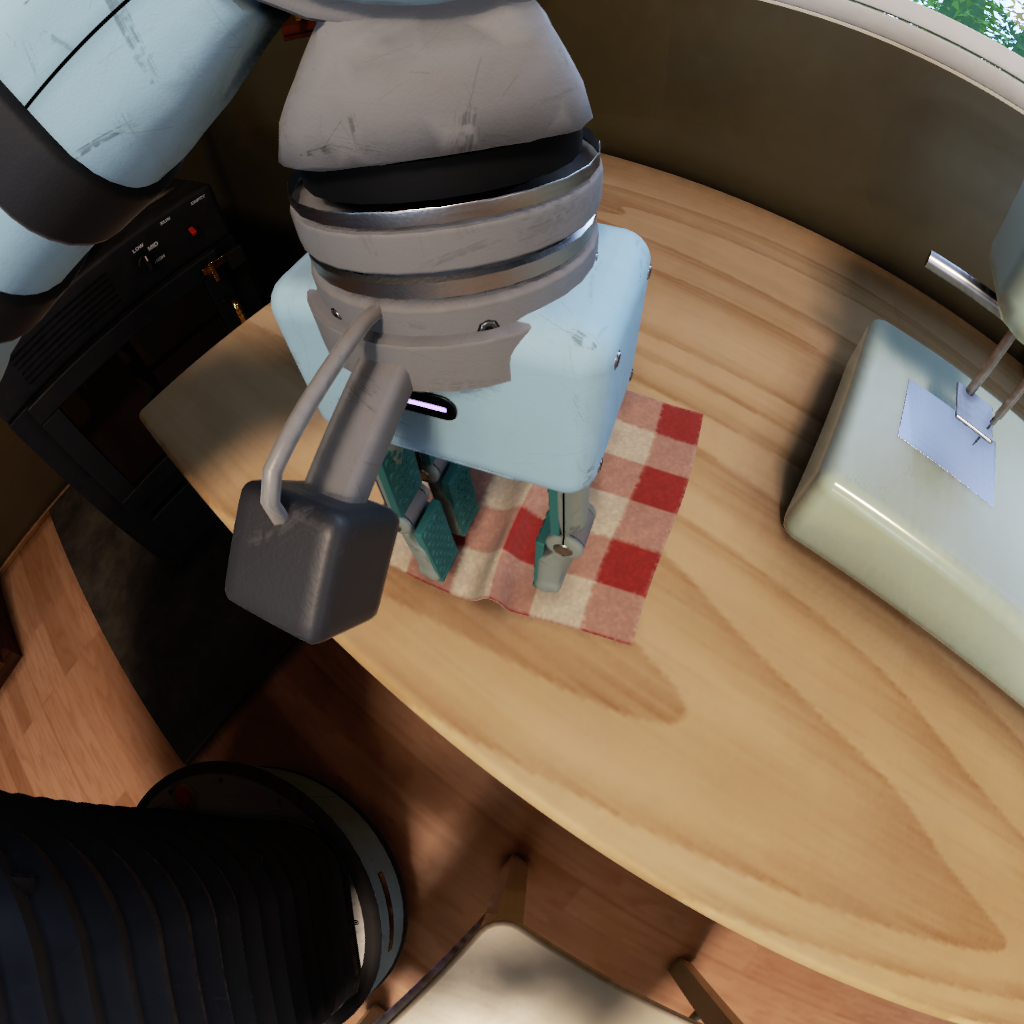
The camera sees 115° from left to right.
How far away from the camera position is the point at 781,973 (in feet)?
1.997

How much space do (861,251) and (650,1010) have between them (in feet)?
2.761

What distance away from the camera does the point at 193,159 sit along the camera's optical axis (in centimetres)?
104.5

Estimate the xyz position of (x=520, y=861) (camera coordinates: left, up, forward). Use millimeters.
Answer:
(-15, -619, 760)

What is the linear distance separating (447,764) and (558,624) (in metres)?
0.781

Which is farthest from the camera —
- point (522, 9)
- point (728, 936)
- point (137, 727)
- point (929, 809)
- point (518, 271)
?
point (137, 727)

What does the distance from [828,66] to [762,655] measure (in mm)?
541

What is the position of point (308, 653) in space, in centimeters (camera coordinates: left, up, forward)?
(43.2, -30.1, 100.0)

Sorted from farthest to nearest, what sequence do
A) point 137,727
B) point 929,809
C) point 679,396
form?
point 137,727 → point 679,396 → point 929,809

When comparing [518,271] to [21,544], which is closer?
[518,271]

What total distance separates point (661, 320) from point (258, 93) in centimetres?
115.4

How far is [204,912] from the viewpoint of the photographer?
28.0 cm

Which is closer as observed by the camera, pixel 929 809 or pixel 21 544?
pixel 929 809

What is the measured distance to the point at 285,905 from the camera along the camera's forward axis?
0.408m

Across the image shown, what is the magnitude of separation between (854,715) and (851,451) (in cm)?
13.6

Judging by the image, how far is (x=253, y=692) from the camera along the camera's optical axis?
956 millimetres

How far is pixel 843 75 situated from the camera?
29.0cm

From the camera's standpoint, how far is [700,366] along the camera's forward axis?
32.8 cm

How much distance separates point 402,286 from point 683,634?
0.213 metres

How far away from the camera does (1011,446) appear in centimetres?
21.6

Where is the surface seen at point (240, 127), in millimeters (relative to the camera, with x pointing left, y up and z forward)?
(701, 993, 925)

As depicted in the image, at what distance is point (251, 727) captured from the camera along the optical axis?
0.917m

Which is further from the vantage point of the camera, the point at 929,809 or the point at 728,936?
the point at 728,936
